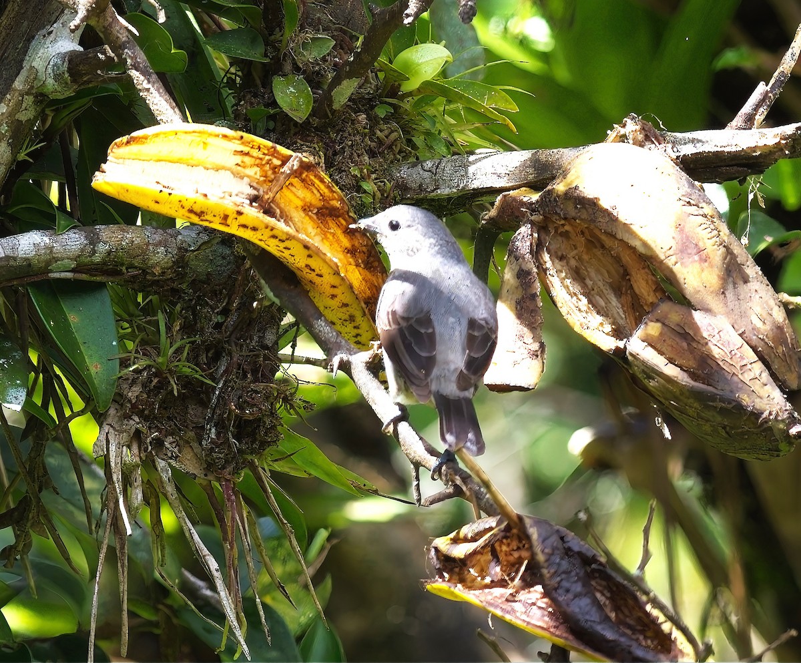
For a 2.9 centimetres opening, is the gray bird seen at (432, 320) narrow enough? (Y/N)
N.
How much length does the dry plant stem seen at (199, 551) have? Don't use digits.
Ten centimetres.
how far away is the split banana peel seen at (255, 208) from the camera in this shot
Don't use digits.
Forty-nine centimetres.
Quick check: width of the split banana peel seen at (255, 208)? Don't use digits.
Four centimetres.
How far does the camera sit from the dry plant stem seen at (199, 551)? Don't use digits.
Fifty-four centimetres.
What's the length of the vector from the gray bird seen at (432, 320) to the dry plant stem seen at (199, 551)? Don't use digits.
Sixteen centimetres.
